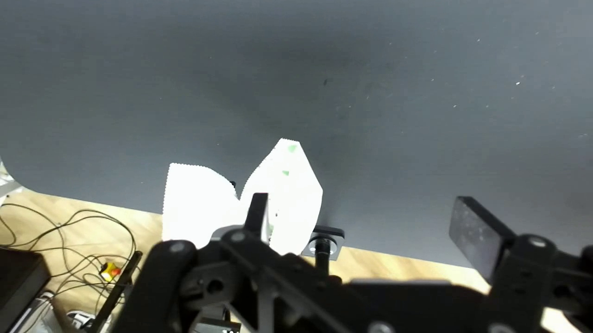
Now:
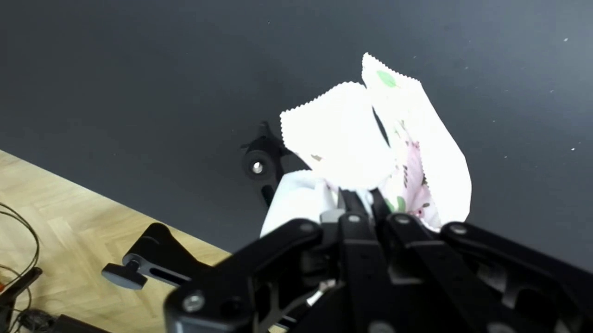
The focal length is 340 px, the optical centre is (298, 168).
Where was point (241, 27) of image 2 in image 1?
[193, 66]
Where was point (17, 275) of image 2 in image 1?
[126, 259]
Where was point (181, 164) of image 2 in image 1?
hidden
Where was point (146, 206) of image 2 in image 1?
hidden
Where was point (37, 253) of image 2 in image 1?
[133, 240]
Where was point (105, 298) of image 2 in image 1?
hidden
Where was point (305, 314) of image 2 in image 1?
on the gripper
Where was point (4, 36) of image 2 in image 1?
[35, 122]
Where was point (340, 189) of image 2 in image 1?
moved
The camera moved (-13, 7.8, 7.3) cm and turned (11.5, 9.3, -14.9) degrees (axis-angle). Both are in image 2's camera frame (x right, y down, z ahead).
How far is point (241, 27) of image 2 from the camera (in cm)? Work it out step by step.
Match in image 1: (193, 66)
Lens distortion: small
Corrected for the turn = (193, 66) rotated by (-11.5, -9.3, 14.9) degrees = (158, 102)
Parallax in x = 158 − 241 = -83 px
Pixels from centre = 158 − 298 = -140 px
Depth = (focal length × move right − pixels from centre × move ahead) / parallax = (340 × (-13) − (-140) × 7.3) / (-83) = (-4420 − (-1022)) / (-83) = -3398 / (-83) = 40.9 cm
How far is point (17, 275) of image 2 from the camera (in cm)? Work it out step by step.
Match in image 1: (126, 259)
Lens distortion: small
Corrected for the turn = (126, 259) rotated by (-11.5, -9.3, 14.9) degrees = (3, 286)
Parallax in x = 3 − 17 = -14 px
Pixels from centre = 3 − 298 = -295 px
Depth = (focal length × move right − pixels from centre × move ahead) / parallax = (340 × (-13) − (-295) × 7.3) / (-14) = (-4420 − (-2153.5)) / (-14) = -2266.5 / (-14) = 161.9 cm
